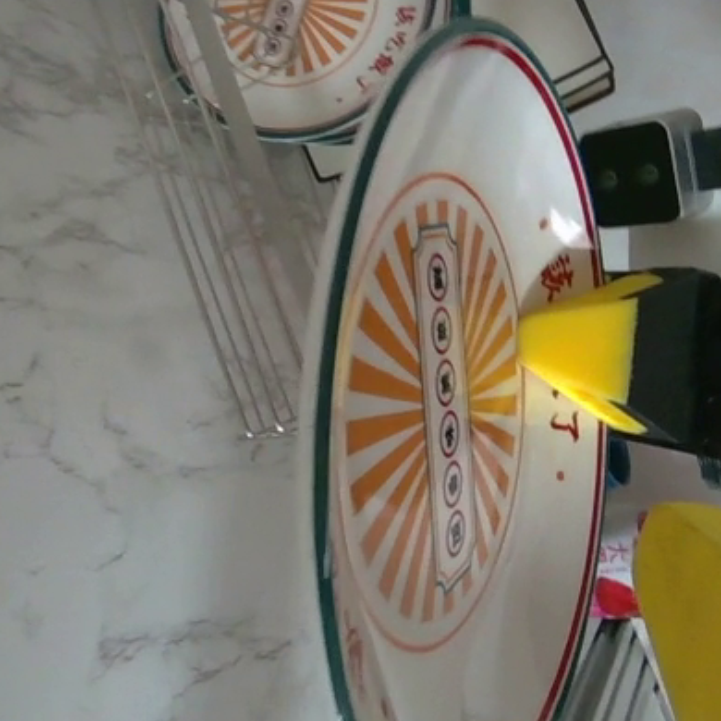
[request] How far from the tips of my gripper is the round plate seen at 457,483 in centimeters?
[reply] roughly 11.8 centimetres
